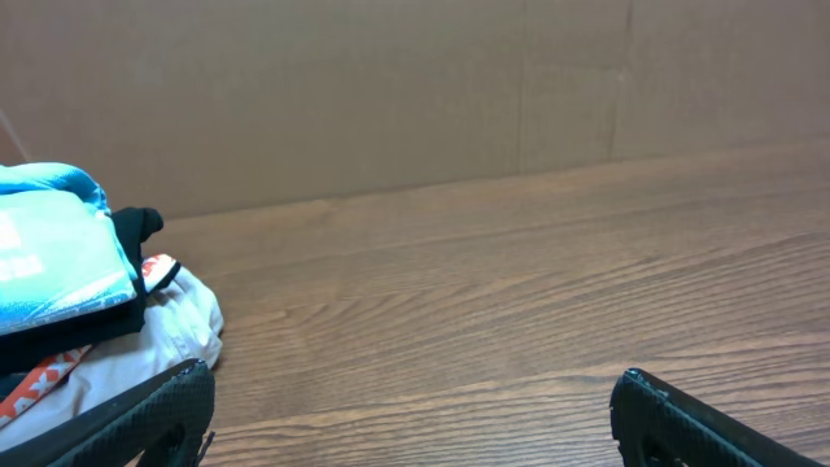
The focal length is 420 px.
Question: Find the left/right offset of the black garment at (x=27, y=345) relative to the tips of the gripper. Answer in inches. No need to be exact.
Answer: Left 9 in

Question: How far forward, along the gripper's axis, is the black garment at (x=27, y=345) from the tips of the jaws (inches)? No need to be exact.
Answer: 4 in

